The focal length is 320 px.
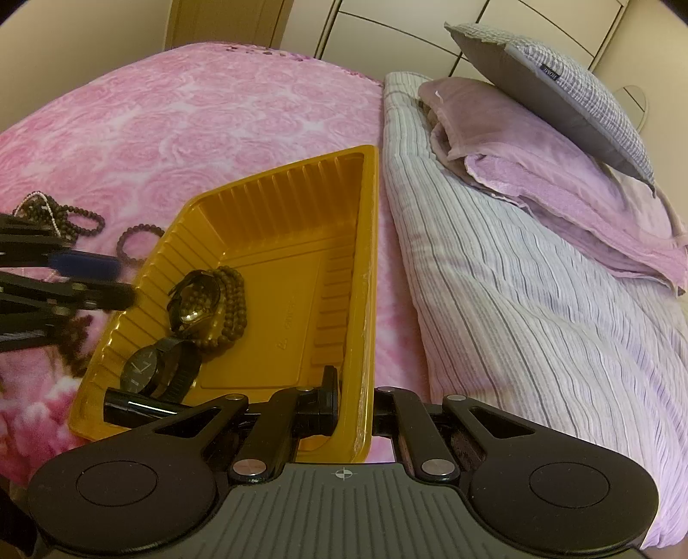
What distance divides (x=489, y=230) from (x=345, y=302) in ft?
0.612

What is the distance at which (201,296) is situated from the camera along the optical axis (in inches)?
9.46

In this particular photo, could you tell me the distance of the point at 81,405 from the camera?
0.441 feet

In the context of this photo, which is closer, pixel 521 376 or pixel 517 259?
pixel 521 376

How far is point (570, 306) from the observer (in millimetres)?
265

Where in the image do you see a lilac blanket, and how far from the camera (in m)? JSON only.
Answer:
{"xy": [538, 172], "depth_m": 0.365}

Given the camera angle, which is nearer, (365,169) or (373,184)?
(373,184)

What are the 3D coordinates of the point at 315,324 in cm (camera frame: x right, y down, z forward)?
(-1.8, 1.9, 22.3)

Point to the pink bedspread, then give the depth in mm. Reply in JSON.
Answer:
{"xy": [194, 112], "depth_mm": 514}

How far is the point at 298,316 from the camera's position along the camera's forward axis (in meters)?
0.233

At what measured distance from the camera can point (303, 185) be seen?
11.10 inches

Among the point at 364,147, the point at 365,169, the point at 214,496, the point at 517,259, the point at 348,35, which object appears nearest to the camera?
the point at 214,496

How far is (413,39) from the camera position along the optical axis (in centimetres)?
155.1

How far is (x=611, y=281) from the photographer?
1.307 feet

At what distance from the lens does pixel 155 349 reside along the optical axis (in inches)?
7.75

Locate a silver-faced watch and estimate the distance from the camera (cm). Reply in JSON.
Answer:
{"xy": [194, 301], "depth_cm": 23.3}

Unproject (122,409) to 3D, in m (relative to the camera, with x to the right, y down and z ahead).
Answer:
(-0.103, 0.053, 0.118)

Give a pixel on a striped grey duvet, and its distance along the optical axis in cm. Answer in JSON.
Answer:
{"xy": [516, 301], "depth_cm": 25.3}

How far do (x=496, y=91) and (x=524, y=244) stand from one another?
0.352 metres

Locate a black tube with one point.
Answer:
(138,406)

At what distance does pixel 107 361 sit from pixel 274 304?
0.455 ft

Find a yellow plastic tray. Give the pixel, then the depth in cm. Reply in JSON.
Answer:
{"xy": [297, 241], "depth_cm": 29.6}

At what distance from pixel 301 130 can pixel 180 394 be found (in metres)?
0.548
